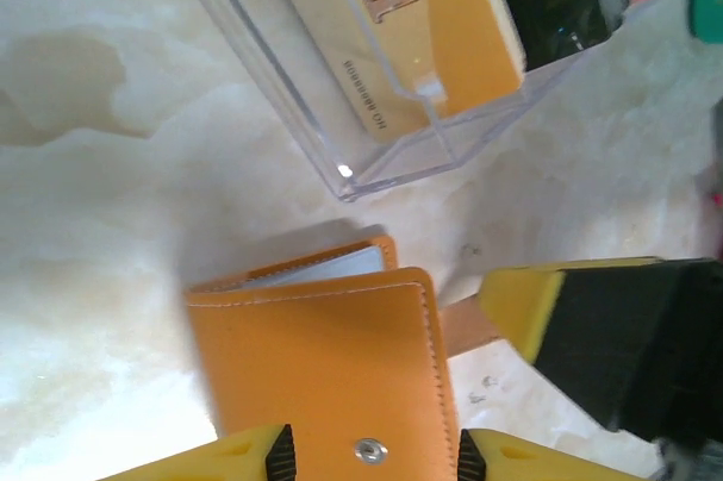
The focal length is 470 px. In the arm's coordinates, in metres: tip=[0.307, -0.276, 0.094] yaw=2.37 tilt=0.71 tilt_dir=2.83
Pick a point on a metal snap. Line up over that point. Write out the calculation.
Metal snap: pixel (371, 451)
Where the gripper would land: (276, 381)
Gap right in the picture ≈ 0.018 m
Gap up in the picture ≈ -0.019 m
Picture right, in the arm's axes = (cos(yaw), sin(yaw)) = (cos(2.37), sin(2.37)) = (-0.717, 0.697)
Picture up, in the arm's axes = (-sin(yaw), cos(yaw)) = (-0.697, -0.717)
Move = gap right × picture right + gap up × picture up = 0.018 × (-0.717, 0.697) + (-0.019) × (-0.697, -0.717) = (0.000, 0.026) m
New position = tip + move = (0.307, -0.276) + (0.000, 0.026) = (0.307, -0.250) m
Distance to move = √(0.000² + 0.026²) = 0.026 m
Lined up to begin with (within 0.02 m)? 0.026 ≥ 0.02, so no
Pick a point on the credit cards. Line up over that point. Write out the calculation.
Credit cards: pixel (429, 49)
Where the gripper would land: (276, 381)
Gap right in the picture ≈ 0.048 m
Gap up in the picture ≈ 0.094 m
Picture right, in the arm's axes = (cos(yaw), sin(yaw)) = (cos(2.37), sin(2.37)) = (-0.717, 0.697)
Picture up, in the arm's axes = (-sin(yaw), cos(yaw)) = (-0.697, -0.717)
Move = gap right × picture right + gap up × picture up = 0.048 × (-0.717, 0.697) + 0.094 × (-0.697, -0.717) = (-0.100, -0.034) m
New position = tip + move = (0.307, -0.276) + (-0.100, -0.034) = (0.207, -0.310) m
Distance to move = √((-0.100)² + (-0.034)²) = 0.106 m
Lined up to begin with (within 0.02 m)? 0.106 ≥ 0.02, so no
